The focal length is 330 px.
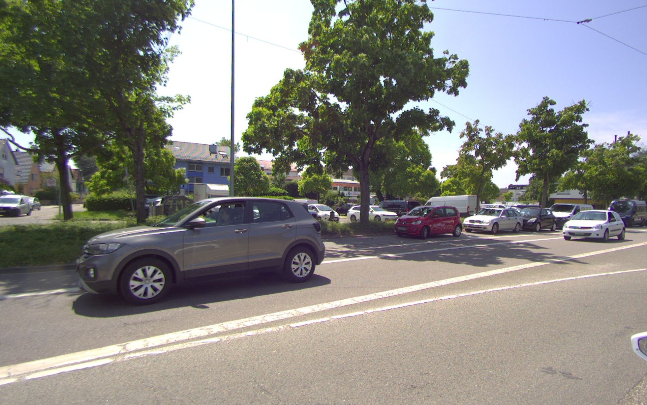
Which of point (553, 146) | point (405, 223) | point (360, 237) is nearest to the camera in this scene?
point (360, 237)

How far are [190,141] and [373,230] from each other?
147ft

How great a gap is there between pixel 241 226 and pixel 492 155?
823 inches

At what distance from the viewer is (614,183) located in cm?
3847

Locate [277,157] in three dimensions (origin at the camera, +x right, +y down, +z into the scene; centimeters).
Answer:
(-295, -278, 2009)

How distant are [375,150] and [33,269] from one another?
44.3 feet

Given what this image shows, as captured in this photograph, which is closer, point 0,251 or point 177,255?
point 177,255

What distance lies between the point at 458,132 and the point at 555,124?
10456 millimetres

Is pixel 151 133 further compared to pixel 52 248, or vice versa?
pixel 151 133

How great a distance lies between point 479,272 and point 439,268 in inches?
31.1

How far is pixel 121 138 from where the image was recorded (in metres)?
10.4

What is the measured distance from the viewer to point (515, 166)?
30.9m

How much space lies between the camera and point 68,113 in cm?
972

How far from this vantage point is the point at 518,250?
10.6 meters

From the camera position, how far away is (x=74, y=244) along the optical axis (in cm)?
846

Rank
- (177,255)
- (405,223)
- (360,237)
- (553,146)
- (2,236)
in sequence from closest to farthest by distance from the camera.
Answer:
(177,255)
(2,236)
(360,237)
(405,223)
(553,146)

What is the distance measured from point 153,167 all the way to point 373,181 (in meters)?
28.0

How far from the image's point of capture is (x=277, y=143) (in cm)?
2033

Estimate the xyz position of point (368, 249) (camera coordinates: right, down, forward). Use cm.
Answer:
(140, 140, 1087)

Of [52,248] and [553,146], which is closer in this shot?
[52,248]

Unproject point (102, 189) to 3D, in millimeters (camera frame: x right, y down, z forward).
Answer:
(-20798, -1410, 30940)

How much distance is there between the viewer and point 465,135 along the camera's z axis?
23095 millimetres

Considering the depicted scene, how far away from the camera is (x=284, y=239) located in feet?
19.5
